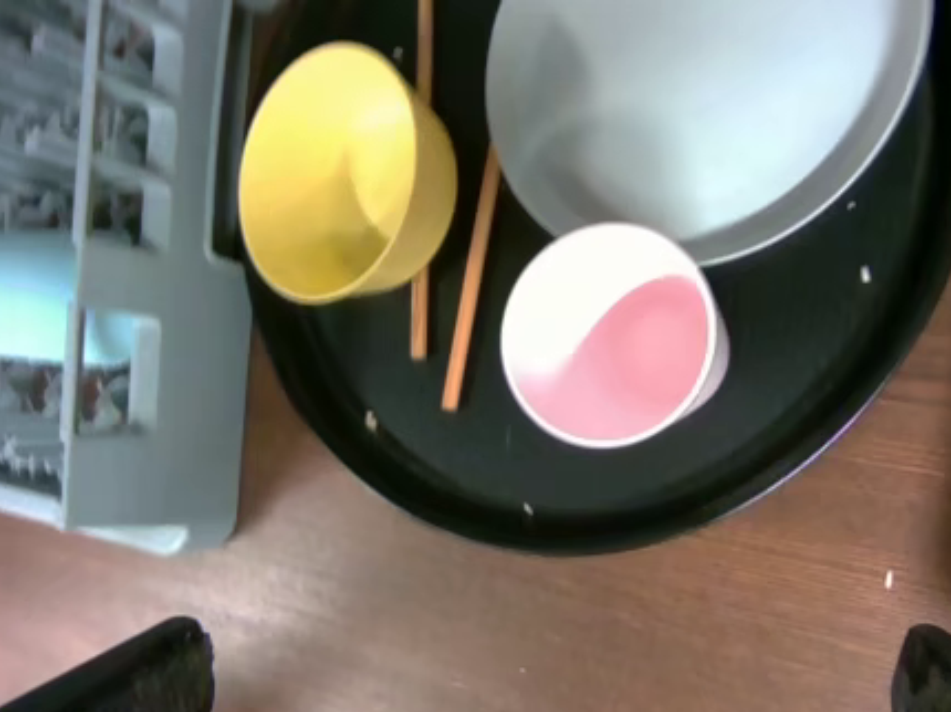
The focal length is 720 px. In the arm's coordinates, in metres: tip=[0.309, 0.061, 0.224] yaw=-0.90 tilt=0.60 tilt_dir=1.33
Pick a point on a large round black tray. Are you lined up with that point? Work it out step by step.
Large round black tray: pixel (527, 494)
Where the gripper would land if it went straight down: (757, 502)
Gap right in the image ≈ -0.111 m
Gap up in the image ≈ -0.003 m
Image right, in the arm's axes = (cos(yaw), sin(yaw)) = (cos(-0.90), sin(-0.90)) = (0.622, -0.783)
Image up, in the arm's axes = (-sin(yaw), cos(yaw)) = (0.783, 0.622)
Move = gap right × image right + gap up × image up = -0.111 × (0.622, -0.783) + (-0.003) × (0.783, 0.622) = (-0.071, 0.085) m
New position = tip + move = (0.309, 0.061) + (-0.071, 0.085) = (0.238, 0.146) m
Length of the move = √((-0.071)² + 0.085²) = 0.111 m
Lined up (within 0.02 m)? 0.111 ≥ 0.02, so no
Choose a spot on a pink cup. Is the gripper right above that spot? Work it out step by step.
Pink cup: pixel (611, 323)
Where the gripper would land if it went straight down: (757, 502)
Gap right in the image ≈ -0.050 m
Gap up in the image ≈ 0.070 m
Image right, in the arm's axes = (cos(yaw), sin(yaw)) = (cos(-0.90), sin(-0.90)) = (0.622, -0.783)
Image up, in the arm's axes = (-sin(yaw), cos(yaw)) = (0.783, 0.622)
Move = gap right × image right + gap up × image up = -0.050 × (0.622, -0.783) + 0.070 × (0.783, 0.622) = (0.024, 0.083) m
New position = tip + move = (0.309, 0.061) + (0.024, 0.083) = (0.333, 0.144) m
Length of the move = √(0.024² + 0.083²) = 0.086 m
Lined up (within 0.02 m)? 0.086 ≥ 0.02, so no
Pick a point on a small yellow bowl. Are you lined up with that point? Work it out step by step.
Small yellow bowl: pixel (346, 162)
Where the gripper would land if it went straight down: (757, 502)
Gap right in the image ≈ -0.217 m
Gap up in the image ≈ 0.174 m
Image right, in the arm's axes = (cos(yaw), sin(yaw)) = (cos(-0.90), sin(-0.90)) = (0.622, -0.783)
Image up, in the arm's axes = (-sin(yaw), cos(yaw)) = (0.783, 0.622)
Move = gap right × image right + gap up × image up = -0.217 × (0.622, -0.783) + 0.174 × (0.783, 0.622) = (0.001, 0.278) m
New position = tip + move = (0.309, 0.061) + (0.001, 0.278) = (0.310, 0.339) m
Length of the move = √(0.001² + 0.278²) = 0.278 m
Lined up (within 0.02 m)? 0.278 ≥ 0.02, so no
